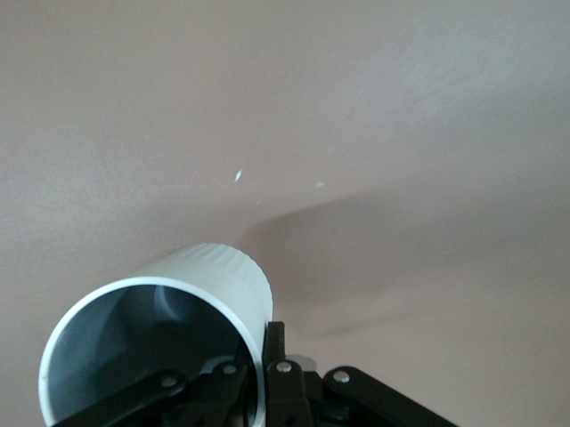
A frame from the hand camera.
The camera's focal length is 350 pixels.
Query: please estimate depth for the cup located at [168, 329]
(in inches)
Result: 8.0 inches, roughly.
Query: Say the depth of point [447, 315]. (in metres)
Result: I'd say 0.269 metres.
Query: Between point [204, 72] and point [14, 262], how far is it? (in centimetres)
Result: roughly 21.9 centimetres
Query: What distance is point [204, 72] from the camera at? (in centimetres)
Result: About 24.6 centimetres.
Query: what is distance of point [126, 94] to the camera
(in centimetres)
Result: Around 25.1 centimetres.
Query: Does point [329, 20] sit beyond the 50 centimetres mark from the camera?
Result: Nope
